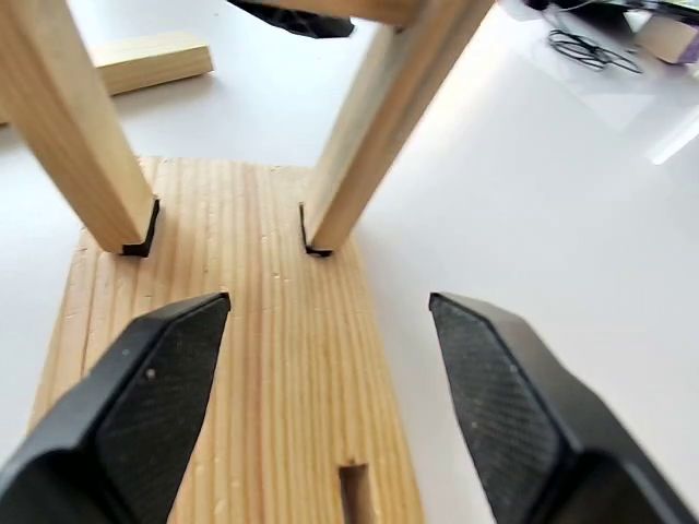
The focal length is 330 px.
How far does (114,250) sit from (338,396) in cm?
11.5

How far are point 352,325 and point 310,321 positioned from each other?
0.062 ft

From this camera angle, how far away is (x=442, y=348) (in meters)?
0.095

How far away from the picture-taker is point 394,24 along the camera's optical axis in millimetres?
94

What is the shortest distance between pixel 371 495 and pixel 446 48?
144 millimetres

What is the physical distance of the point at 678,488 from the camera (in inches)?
6.51

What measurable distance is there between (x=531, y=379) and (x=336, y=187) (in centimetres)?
10.2

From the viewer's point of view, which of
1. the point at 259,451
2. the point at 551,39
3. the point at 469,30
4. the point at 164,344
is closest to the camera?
the point at 164,344

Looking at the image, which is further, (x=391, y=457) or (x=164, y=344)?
(x=391, y=457)

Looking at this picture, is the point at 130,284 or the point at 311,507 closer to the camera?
the point at 311,507

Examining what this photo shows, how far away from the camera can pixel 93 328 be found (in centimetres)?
12.8

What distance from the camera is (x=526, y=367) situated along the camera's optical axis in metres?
0.060

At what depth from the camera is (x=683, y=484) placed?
167 millimetres

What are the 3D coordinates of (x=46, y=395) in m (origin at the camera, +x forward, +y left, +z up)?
(0.113, 0.101, -0.039)

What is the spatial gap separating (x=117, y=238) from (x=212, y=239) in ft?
0.123

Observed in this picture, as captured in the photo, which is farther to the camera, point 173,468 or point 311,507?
point 311,507

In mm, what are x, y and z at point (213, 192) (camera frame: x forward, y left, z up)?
(174, 67, 47)

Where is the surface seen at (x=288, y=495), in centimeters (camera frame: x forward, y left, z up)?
(11.1, 1.8, -7.2)

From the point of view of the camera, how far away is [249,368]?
0.429 feet

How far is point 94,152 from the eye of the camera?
0.355 ft

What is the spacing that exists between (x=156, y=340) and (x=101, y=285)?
0.310 ft

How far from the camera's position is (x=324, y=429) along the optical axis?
0.124m

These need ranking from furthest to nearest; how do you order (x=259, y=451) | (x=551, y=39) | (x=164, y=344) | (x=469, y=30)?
(x=551, y=39), (x=259, y=451), (x=469, y=30), (x=164, y=344)
